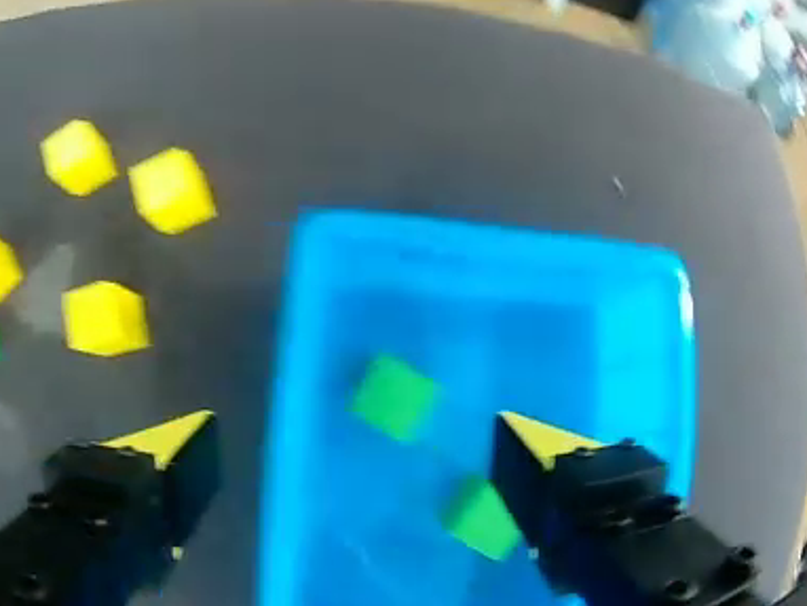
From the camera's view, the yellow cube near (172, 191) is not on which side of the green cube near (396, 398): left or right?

Right.

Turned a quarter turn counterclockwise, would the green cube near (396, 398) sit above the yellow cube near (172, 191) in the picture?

Yes.

